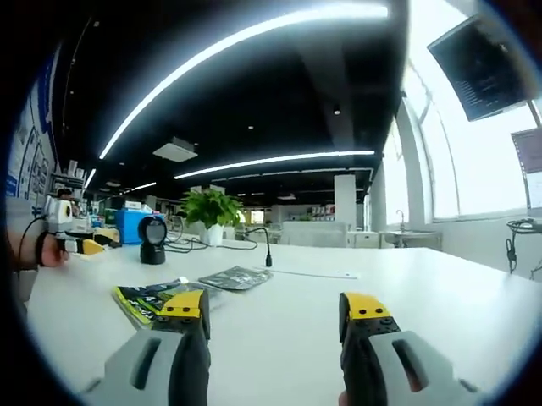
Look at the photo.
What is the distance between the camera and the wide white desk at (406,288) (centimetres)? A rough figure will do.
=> 28cm.
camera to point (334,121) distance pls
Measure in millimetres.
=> 2844mm.
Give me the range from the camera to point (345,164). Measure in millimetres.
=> 4650mm.
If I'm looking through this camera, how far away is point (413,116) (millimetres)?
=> 1584mm.
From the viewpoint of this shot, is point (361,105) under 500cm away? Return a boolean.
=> True
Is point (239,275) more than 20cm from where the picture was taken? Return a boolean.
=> True
